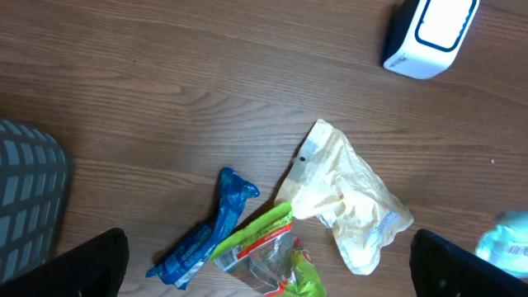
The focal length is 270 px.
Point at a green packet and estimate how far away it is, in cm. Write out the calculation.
Location: (261, 255)
Endpoints: (236, 277), (305, 249)
Apparent span = √((305 - 236)² + (277 - 249)²) = 74 px
Physical span ≈ 10.4 cm
Distance = focal length × physical span / apparent span = 270 × 10.4 / 74 = 37.9 cm
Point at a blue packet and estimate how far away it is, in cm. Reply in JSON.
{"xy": [178, 266], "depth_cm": 34.3}
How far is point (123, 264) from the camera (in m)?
0.09
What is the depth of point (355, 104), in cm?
43.6
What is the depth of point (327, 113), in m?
0.43
